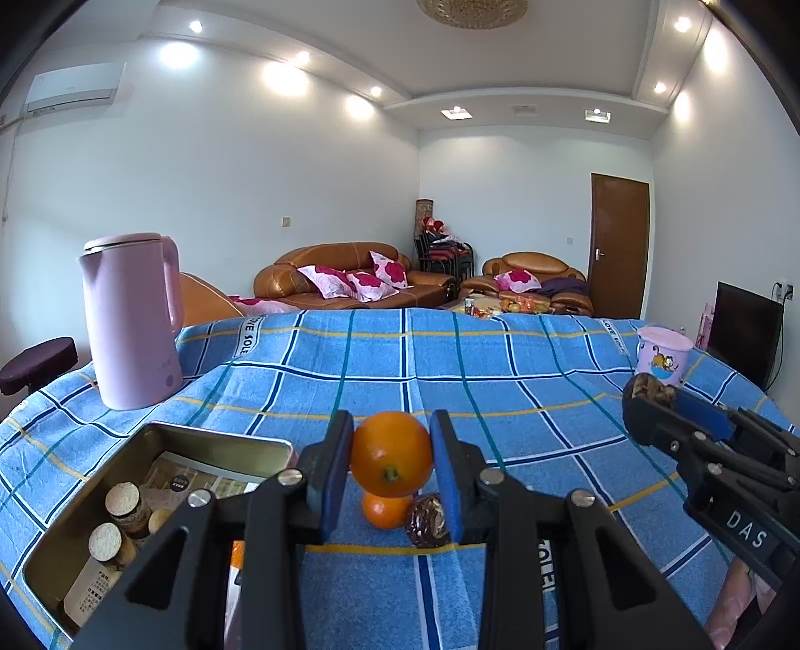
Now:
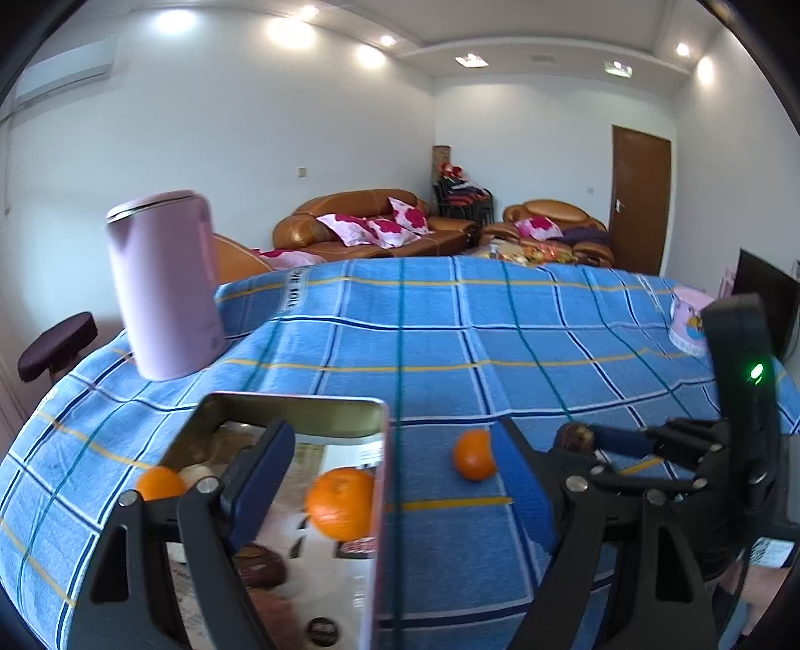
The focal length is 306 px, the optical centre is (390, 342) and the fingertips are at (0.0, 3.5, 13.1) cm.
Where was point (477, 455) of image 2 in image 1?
[384, 505]
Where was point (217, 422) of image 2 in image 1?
[156, 451]
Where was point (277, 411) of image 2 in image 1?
[209, 446]
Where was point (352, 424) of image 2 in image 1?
[272, 466]
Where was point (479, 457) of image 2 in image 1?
[386, 506]
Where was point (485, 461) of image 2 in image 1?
[391, 511]
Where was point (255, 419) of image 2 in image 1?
[190, 453]
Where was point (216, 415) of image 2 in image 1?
[155, 445]
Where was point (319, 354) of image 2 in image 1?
[260, 399]
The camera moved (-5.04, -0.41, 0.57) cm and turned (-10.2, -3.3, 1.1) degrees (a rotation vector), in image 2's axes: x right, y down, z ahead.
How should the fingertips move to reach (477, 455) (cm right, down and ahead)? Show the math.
In image 1: (384, 505)
Lens distortion: too large to triangulate
Estimated depth ≈ 18.5 cm
Right of the camera ≈ 5.7 cm
Down from the camera ≈ 7.5 cm
From the fingertips = (right, down, depth) − fingertips = (5.7, 7.5, 18.5) − (0.0, 3.5, 13.1) = (5.7, 4.0, 5.4) cm
Between the fingers? no
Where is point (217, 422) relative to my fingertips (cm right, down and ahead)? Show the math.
In image 1: (156, 451)
Lens distortion: too large to triangulate
Estimated depth ≈ 22.0 cm
Right of the camera ≈ -14.5 cm
Down from the camera ≈ 6.8 cm
From the fingertips = (right, down, depth) − fingertips = (-14.5, 6.8, 22.0) − (0.0, 3.5, 13.1) = (-14.5, 3.3, 8.9) cm
Between the fingers? no
